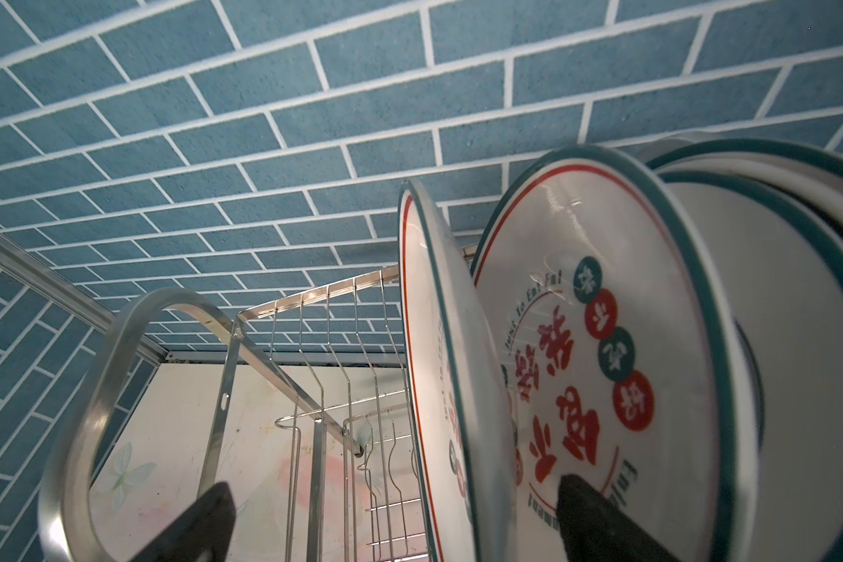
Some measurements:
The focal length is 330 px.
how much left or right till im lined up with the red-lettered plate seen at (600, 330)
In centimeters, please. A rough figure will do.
8 cm right
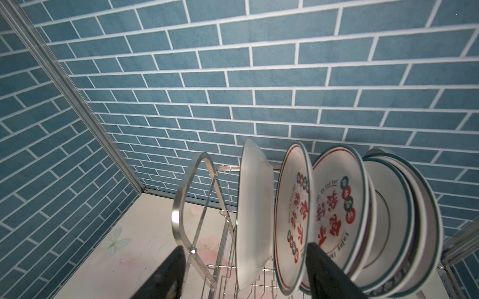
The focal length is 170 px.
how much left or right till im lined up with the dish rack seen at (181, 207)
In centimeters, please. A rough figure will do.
9 cm left
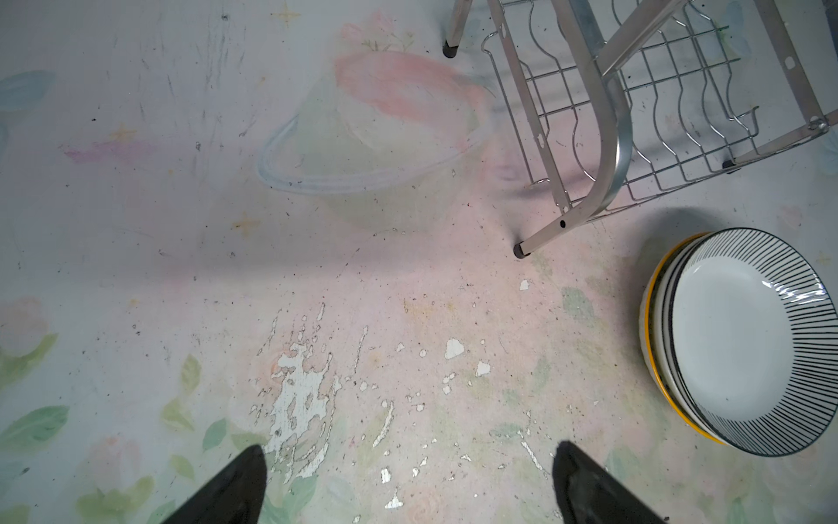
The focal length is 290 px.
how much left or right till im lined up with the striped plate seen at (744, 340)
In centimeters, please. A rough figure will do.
37 cm right
